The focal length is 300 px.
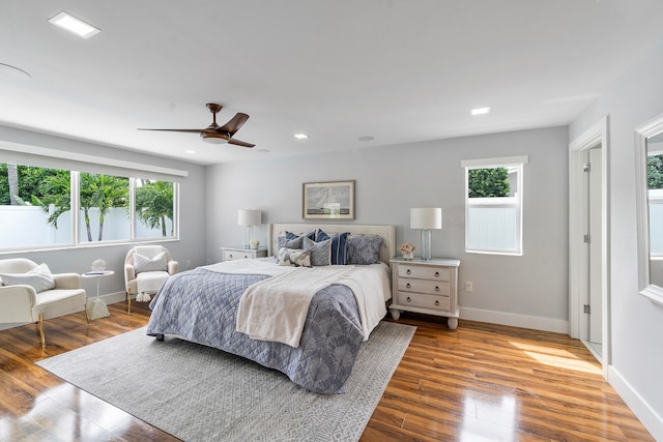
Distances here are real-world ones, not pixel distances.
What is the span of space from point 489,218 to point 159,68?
383 cm

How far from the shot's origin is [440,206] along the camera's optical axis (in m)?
4.07

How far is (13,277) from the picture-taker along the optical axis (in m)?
3.25

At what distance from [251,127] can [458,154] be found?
2.65 m

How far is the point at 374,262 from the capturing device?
4070mm

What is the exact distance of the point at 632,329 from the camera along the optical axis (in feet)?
6.97

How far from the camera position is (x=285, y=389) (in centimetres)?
234

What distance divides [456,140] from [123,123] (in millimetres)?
3998

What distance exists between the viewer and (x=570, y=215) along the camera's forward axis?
11.0ft

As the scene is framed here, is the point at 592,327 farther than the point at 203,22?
Yes

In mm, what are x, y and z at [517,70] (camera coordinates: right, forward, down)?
(1340, 2184, -1083)

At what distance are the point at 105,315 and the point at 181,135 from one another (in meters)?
2.57

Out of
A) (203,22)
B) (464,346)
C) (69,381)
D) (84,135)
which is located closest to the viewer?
(203,22)

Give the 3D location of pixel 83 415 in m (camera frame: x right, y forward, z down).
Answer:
(-1.67, 2.04, 1.31)

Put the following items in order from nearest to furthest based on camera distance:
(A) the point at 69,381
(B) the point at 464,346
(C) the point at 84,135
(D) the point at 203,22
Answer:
(D) the point at 203,22
(A) the point at 69,381
(B) the point at 464,346
(C) the point at 84,135

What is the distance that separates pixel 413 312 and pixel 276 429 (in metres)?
2.49

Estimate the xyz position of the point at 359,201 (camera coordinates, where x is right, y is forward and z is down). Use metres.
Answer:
(0.43, 4.62, -0.30)

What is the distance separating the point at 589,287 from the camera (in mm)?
3217

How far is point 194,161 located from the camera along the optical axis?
5.73 meters

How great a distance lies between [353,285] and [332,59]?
77.3 inches

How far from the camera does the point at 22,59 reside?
2004 millimetres

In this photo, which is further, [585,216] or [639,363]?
[585,216]

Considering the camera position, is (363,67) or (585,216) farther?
(585,216)
